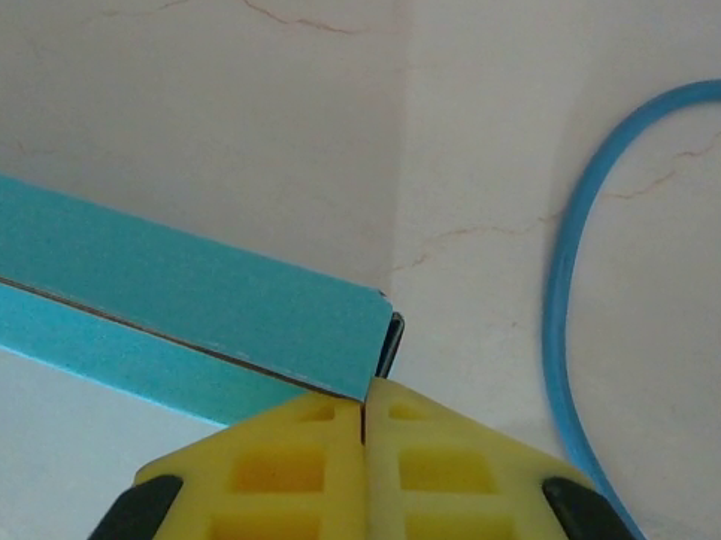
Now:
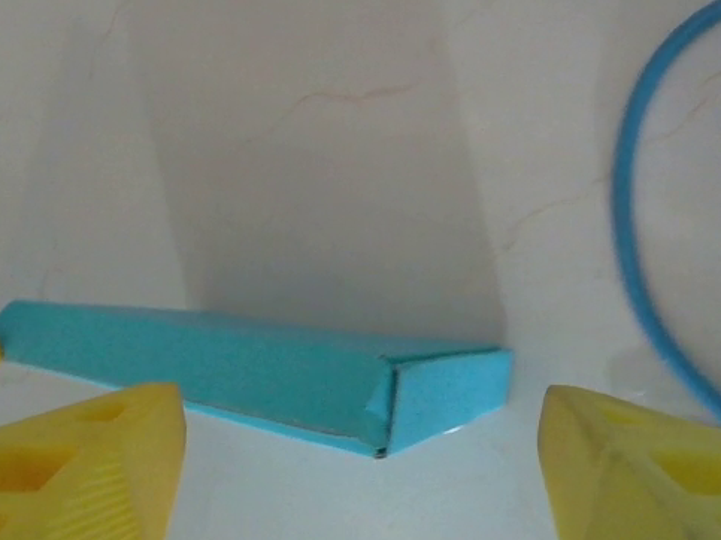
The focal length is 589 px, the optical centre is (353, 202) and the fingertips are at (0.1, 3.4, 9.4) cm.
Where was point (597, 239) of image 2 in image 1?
[525, 284]
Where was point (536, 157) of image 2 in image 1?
[481, 168]
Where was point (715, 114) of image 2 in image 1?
[676, 193]
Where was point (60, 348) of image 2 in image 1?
out of view
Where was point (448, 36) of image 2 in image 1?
out of view
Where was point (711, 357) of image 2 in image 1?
[613, 453]
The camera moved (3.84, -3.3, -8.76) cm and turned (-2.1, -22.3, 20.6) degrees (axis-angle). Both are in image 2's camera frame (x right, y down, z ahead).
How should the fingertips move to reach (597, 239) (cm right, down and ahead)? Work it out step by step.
Same point in image 1: (525, 284)
Lens distortion: small
Corrected for the turn = (525, 284) rotated by (2.1, 22.3, -20.6) degrees = (837, 150)
Disparity in x = 837 − 597 = 240 px
Pixels from centre = 837 − 353 = 484 px
Depth = (focal length × move right − pixels from centre × move ahead) ÷ disparity = (589 × 3.84 − 484 × (-8.76)) ÷ 240 = (2261.76 − (-4239.84)) ÷ 240 = 6501.6 ÷ 240 = 27.1 cm
Right of the camera = (x − centre x) × depth ÷ focal length = (597 − 353) × 27.1 ÷ 589 = 11.2 cm
Down from the camera = (y − centre y) × depth ÷ focal length = (239 − 202) × 27.1 ÷ 589 = 1.7 cm
From the fingertips = (right, down, depth) − fingertips = (11.2, 1.7, 27.1) − (0.1, 3.4, 9.4) = (11.1, -1.7, 17.7) cm
Is that point where the fingertips would close? no
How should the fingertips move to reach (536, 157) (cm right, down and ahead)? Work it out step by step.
Same point in image 1: (481, 168)
Lens distortion: small
Corrected for the turn = (481, 168) rotated by (2.1, 22.3, -20.6) degrees = (724, 41)
Disparity in x = 724 − 536 = 188 px
Pixels from centre = 724 − 353 = 371 px
Depth = (focal length × move right − pixels from centre × move ahead) ÷ disparity = (589 × 3.84 − 371 × (-8.76)) ÷ 188 = (2261.76 − (-3249.96)) ÷ 188 = 5511.72 ÷ 188 = 29.3 cm
Right of the camera = (x − centre x) × depth ÷ focal length = (536 − 353) × 29.3 ÷ 589 = 9.1 cm
Down from the camera = (y − centre y) × depth ÷ focal length = (157 − 202) × 29.3 ÷ 589 = -2.2 cm
From the fingertips = (right, down, depth) − fingertips = (9.1, -2.2, 29.3) − (0.1, 3.4, 9.4) = (9.0, -5.6, 19.9) cm
Is that point where the fingertips would close? no
